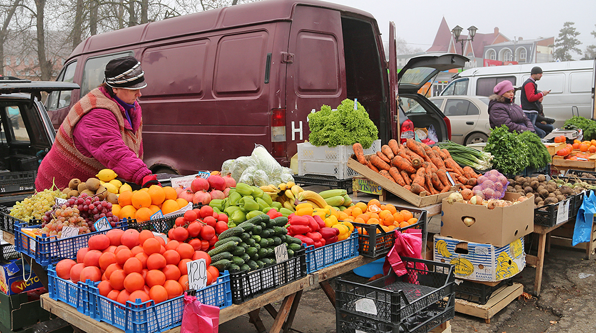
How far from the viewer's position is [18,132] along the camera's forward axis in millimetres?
5117

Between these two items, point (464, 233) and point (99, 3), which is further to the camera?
point (99, 3)

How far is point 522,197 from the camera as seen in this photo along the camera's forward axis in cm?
433

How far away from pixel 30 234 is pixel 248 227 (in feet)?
3.96

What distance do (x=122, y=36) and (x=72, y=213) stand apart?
4871 millimetres

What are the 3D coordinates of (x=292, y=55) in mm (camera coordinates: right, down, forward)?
(-54, -1176, 4926)

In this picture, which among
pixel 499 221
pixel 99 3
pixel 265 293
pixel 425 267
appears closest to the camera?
pixel 265 293

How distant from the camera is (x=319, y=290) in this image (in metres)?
4.65

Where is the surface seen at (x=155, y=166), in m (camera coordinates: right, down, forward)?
(-1.96, 0.00, 6.40)

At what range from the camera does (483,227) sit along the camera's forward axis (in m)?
3.95

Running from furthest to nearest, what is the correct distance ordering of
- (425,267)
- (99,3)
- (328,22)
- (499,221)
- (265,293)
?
(99,3)
(328,22)
(499,221)
(425,267)
(265,293)

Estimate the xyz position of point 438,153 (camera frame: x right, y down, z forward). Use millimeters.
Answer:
(1495, -136, 4957)

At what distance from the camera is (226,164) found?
457cm

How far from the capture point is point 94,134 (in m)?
3.22

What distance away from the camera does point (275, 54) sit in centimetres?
486

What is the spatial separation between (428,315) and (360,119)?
2.26 m

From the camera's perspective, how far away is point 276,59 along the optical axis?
4863mm

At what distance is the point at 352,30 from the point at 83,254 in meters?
4.71

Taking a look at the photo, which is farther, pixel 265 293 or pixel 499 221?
pixel 499 221

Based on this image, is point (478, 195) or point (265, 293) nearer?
point (265, 293)

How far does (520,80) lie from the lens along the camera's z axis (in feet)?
45.2

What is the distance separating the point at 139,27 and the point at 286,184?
4070 millimetres

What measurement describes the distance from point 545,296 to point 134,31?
6.05m
